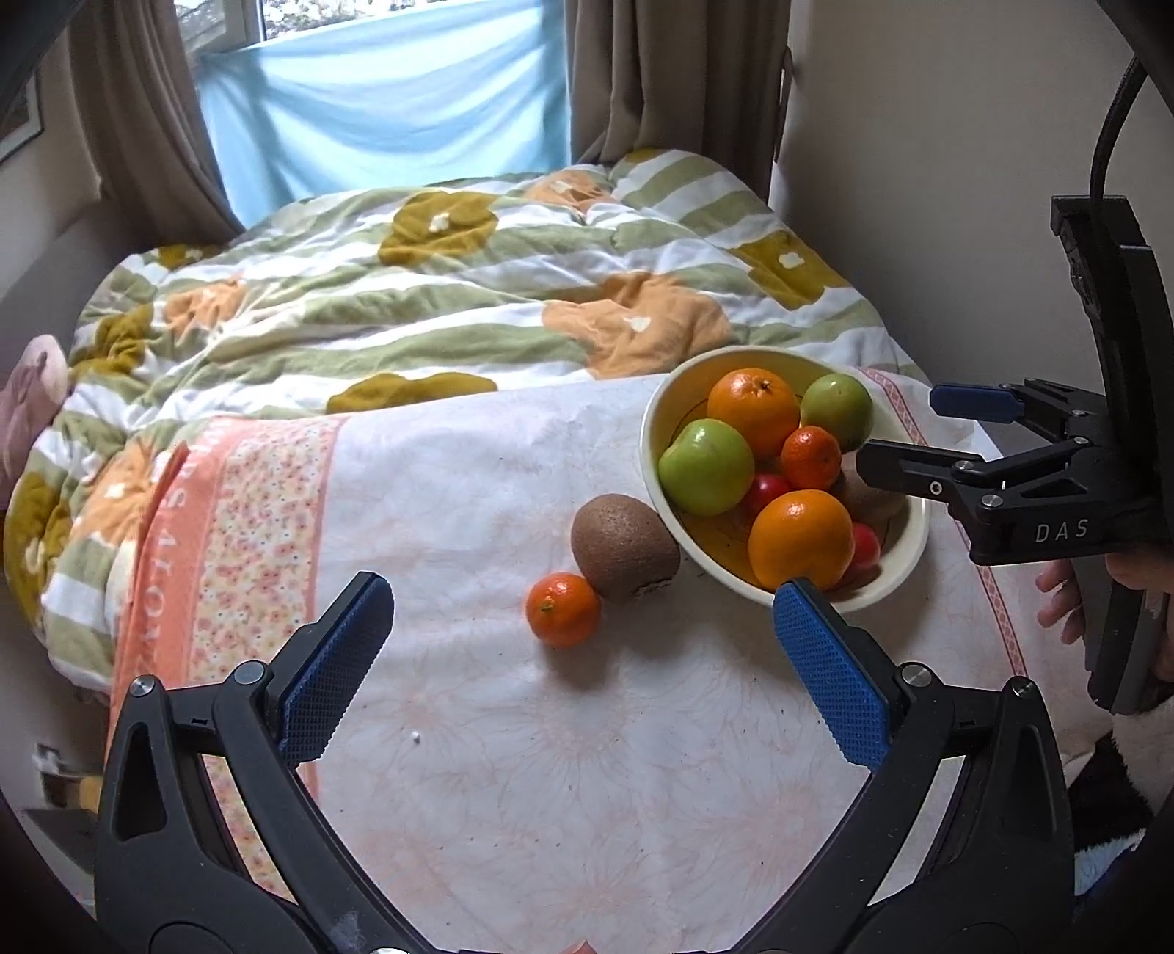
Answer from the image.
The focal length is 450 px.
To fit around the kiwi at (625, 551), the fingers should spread 4.7 centimeters.
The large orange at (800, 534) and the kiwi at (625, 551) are 8.7 centimeters apart.
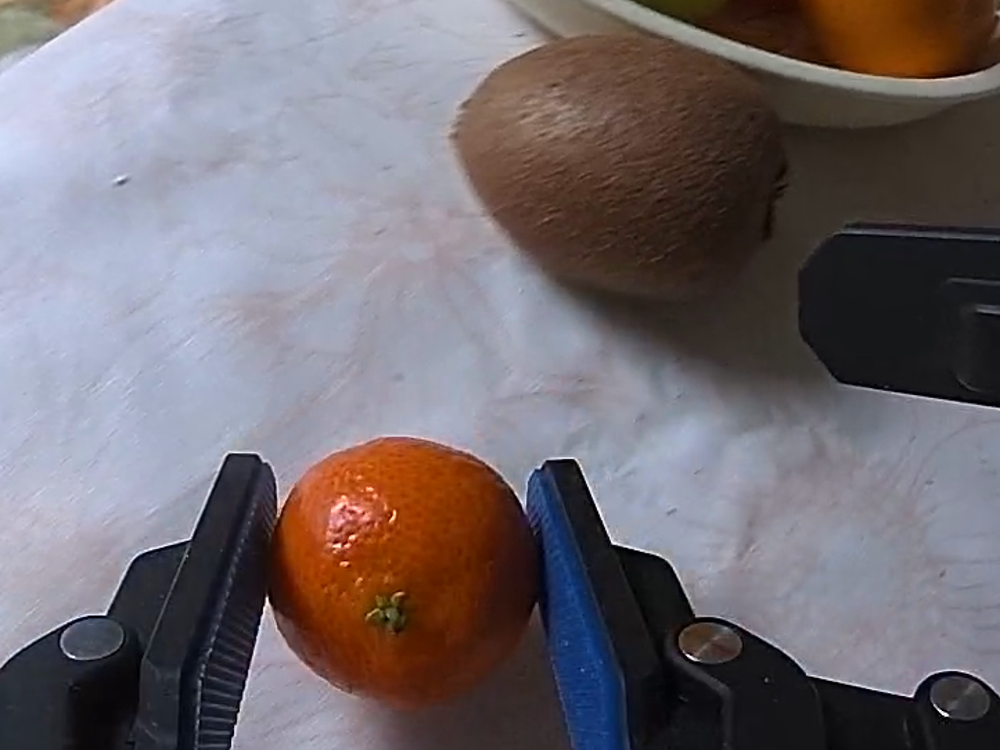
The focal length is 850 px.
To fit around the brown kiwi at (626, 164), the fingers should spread 6.0 centimeters.
